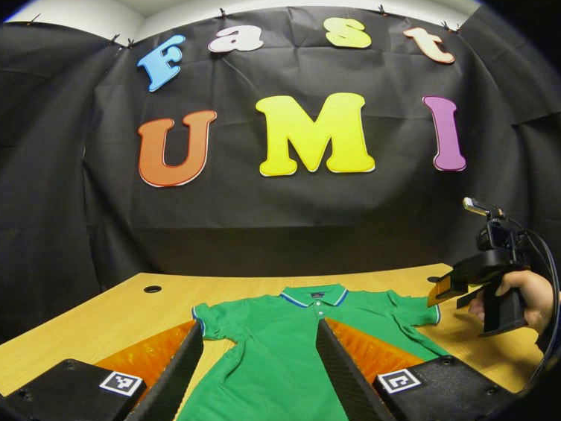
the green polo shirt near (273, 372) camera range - 26.5 centimetres
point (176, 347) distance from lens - 9.6 centimetres
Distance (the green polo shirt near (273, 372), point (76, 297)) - 80.7 centimetres
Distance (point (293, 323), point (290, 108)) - 66.9 centimetres
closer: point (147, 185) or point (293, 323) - point (293, 323)
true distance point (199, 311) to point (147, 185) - 51.2 centimetres
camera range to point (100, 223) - 70.3 centimetres
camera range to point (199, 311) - 43.5 centimetres
